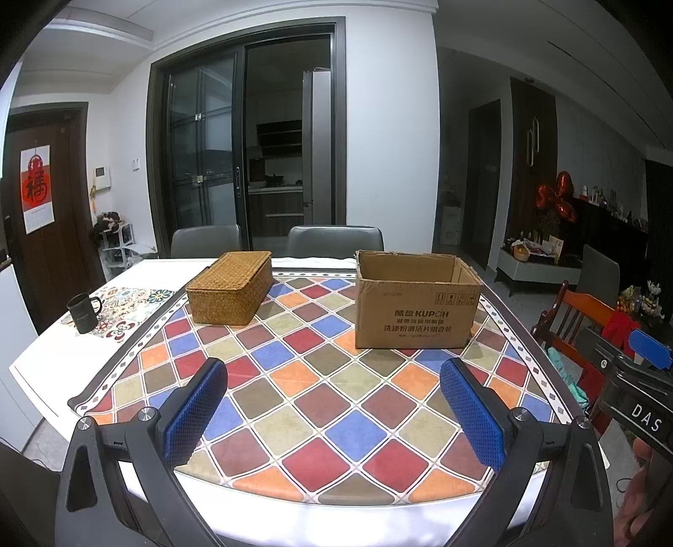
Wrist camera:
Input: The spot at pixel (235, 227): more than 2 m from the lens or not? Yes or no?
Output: no
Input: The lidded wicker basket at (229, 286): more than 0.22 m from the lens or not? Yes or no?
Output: yes
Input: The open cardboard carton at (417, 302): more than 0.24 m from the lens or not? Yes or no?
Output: yes
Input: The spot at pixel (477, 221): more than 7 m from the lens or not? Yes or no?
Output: no
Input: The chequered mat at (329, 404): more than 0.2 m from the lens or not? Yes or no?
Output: yes
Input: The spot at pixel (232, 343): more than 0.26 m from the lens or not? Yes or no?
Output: yes
